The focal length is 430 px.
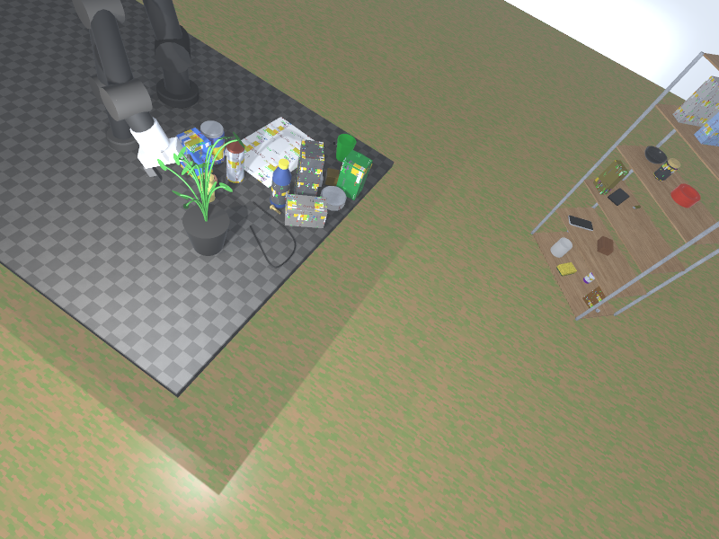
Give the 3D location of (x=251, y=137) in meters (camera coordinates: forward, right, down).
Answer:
(1.493, -0.379, -0.461)

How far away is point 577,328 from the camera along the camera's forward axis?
2411 millimetres

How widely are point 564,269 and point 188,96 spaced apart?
223.0cm

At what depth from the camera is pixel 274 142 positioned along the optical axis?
1509 millimetres

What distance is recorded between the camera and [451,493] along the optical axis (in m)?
1.767

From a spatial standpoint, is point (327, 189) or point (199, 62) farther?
point (199, 62)

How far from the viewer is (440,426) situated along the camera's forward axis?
1911 millimetres

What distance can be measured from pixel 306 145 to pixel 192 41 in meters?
0.878

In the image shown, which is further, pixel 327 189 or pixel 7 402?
pixel 7 402

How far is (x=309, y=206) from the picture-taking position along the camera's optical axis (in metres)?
1.288

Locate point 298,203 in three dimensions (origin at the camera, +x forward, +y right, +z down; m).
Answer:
(1.284, -0.183, -0.199)

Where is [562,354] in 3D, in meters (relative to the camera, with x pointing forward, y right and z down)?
(2.287, 1.087, 0.456)

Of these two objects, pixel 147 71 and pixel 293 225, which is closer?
pixel 293 225

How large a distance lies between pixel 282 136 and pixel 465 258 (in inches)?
54.02

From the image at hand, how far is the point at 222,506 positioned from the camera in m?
1.551

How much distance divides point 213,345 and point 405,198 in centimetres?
180.9

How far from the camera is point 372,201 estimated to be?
2.554 m

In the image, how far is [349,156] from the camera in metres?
1.358

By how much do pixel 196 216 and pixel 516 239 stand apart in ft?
6.891

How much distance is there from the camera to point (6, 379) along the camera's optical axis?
160.1cm

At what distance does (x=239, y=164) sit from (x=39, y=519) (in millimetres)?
1342
